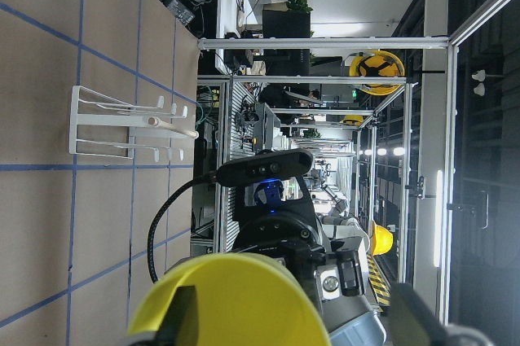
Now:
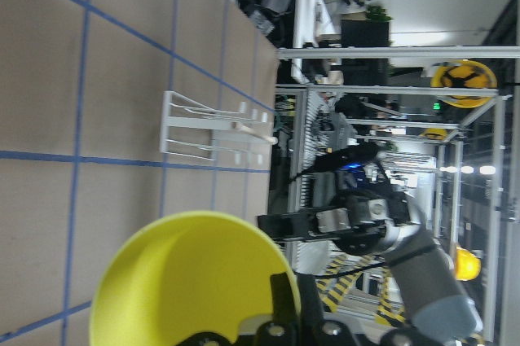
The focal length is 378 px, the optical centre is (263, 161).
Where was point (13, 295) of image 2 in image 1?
out of view
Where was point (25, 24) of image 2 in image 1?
out of view
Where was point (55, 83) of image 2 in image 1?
out of view
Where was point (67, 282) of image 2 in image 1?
out of view
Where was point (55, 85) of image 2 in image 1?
out of view
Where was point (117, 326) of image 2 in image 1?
out of view
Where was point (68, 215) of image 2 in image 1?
out of view
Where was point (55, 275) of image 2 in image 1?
out of view
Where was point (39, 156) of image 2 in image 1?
out of view
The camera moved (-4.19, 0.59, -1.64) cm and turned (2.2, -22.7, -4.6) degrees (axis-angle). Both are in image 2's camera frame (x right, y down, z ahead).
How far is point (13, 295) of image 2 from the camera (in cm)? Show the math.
Match in image 1: out of view, so can't triangulate
Depth ≈ 42.3 cm
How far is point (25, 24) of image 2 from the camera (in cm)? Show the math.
Match in image 1: out of view, so can't triangulate
Depth ≈ 40.5 cm
